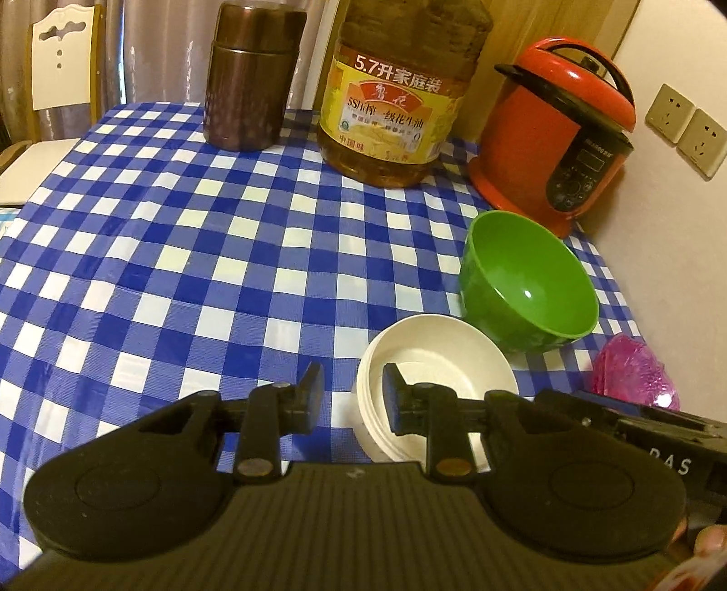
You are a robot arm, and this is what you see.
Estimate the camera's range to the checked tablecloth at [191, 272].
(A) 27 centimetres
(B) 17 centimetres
A
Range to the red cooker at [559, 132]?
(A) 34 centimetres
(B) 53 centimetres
A
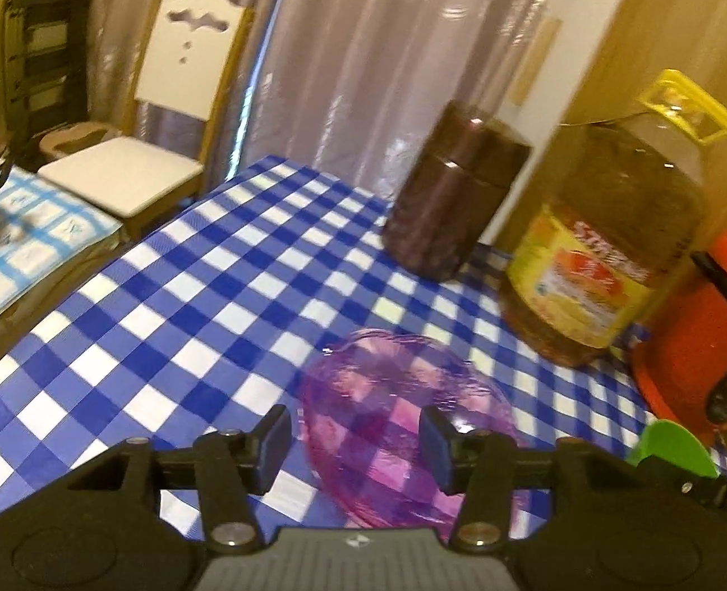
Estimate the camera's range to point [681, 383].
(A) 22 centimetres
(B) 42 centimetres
B
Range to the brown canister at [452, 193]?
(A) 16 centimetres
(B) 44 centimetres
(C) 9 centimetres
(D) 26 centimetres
B
